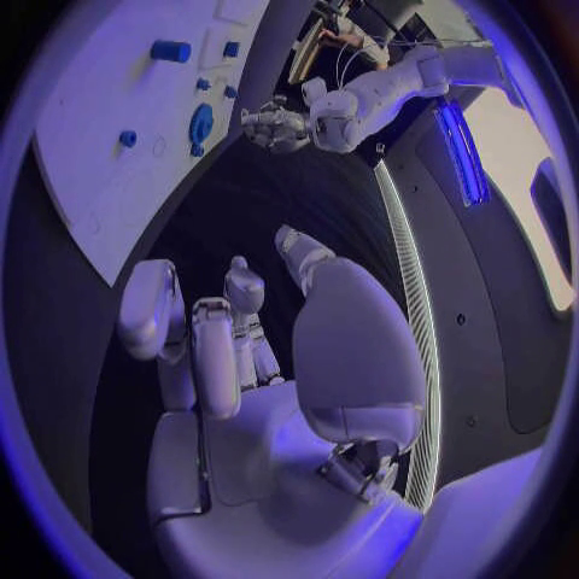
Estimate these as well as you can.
* **farther from viewpoint the surface at (396, 226) vs the surface at (316, 180):** the surface at (396, 226)
* **the surface at (419, 325) range from camera:** 41.0 inches
* **the surface at (157, 187) depth:** 7.4 inches
* **greater camera distance (the surface at (405, 288), the surface at (290, 163)):** the surface at (405, 288)
* **true distance the surface at (316, 180) to the surface at (290, 163):** 9.1 inches
* **the surface at (382, 276) depth from viewpoint:** 46.2 inches
